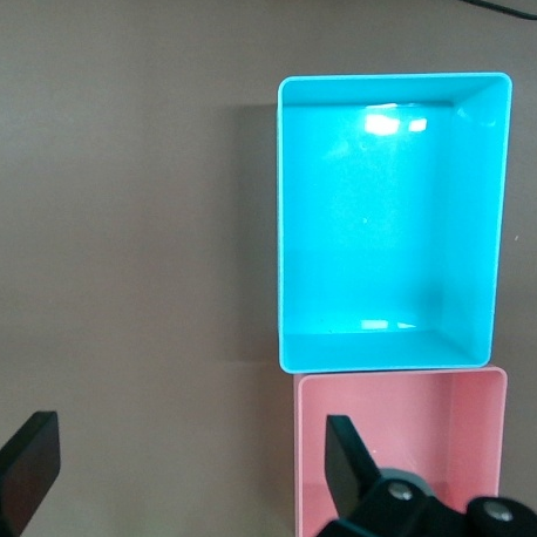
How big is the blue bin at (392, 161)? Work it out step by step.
Physical size ~ 32.1 cm
Edge pixels: (394, 75), (394, 368)
Size in the image = 368 - 75 = 293 px
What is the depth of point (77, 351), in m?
0.607
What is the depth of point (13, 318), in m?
0.598
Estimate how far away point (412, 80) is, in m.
0.464
